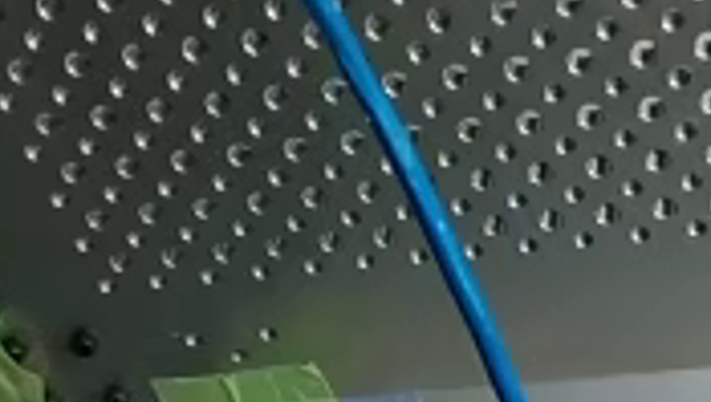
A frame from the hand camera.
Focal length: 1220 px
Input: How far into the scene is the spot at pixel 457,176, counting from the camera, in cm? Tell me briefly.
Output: 40.8 centimeters or so.
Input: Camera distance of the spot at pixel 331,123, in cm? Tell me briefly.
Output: It's about 40.6 centimeters away.
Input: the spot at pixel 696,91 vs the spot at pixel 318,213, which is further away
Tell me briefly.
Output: The spot at pixel 318,213, I'd say.
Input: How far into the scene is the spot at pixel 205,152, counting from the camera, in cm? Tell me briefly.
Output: Maybe 42.3 centimeters.
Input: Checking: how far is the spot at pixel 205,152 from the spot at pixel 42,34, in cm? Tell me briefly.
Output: My estimate is 5.9 centimeters.
